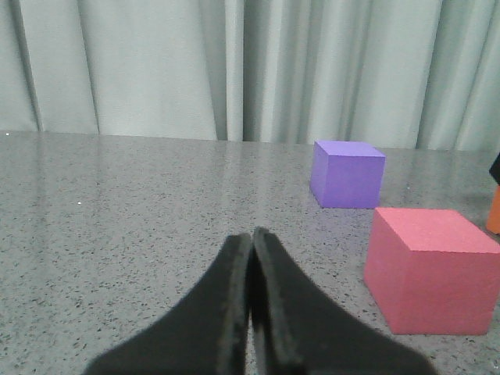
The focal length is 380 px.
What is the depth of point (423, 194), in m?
0.472
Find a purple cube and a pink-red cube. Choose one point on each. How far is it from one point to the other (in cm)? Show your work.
Purple cube: pixel (347, 173), depth ≈ 40.1 cm
Pink-red cube: pixel (431, 269), depth ≈ 22.3 cm
Gap in the image plane ≈ 5.5 cm
Depth gap = 40.1 - 22.3 = 17.8 cm
Total distance = √(gap in the image plane² + depth gap²) = √(5.5² + 17.8²) = 18.6 cm
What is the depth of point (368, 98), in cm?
67.6
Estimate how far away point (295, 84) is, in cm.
67.7
